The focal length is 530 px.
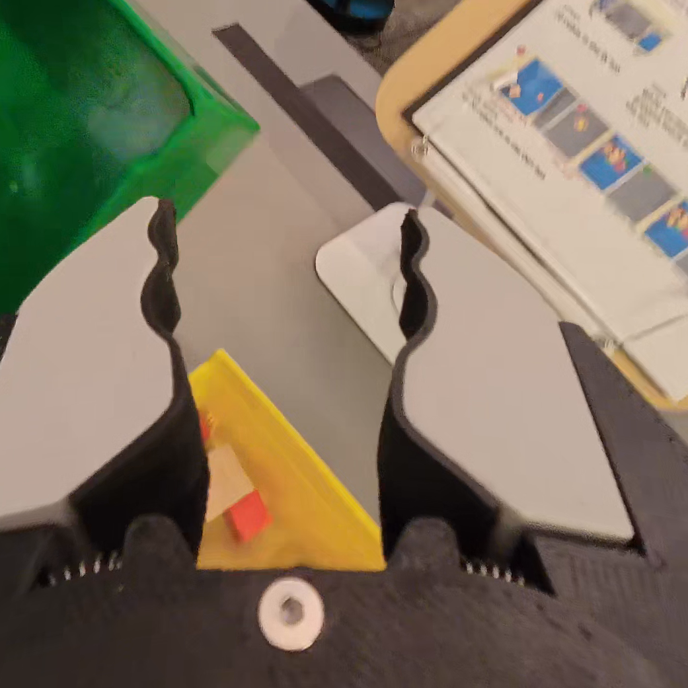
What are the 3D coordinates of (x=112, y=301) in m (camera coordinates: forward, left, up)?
(0.088, 0.040, 0.008)

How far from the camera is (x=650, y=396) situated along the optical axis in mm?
413

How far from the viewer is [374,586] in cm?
5.7

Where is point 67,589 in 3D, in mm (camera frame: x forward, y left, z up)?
(53, 27, -23)

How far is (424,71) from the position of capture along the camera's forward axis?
0.418 m

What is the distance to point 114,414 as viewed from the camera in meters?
0.072

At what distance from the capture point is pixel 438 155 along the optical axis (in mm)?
409

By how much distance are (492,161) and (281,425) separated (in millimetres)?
257

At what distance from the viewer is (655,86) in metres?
0.383

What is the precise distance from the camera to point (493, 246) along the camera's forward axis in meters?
0.408

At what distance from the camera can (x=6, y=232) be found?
10.20 inches

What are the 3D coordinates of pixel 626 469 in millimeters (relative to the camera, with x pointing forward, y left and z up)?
(75, -35, -14)

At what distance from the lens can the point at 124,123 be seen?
0.769 ft

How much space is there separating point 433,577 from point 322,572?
0.036 ft
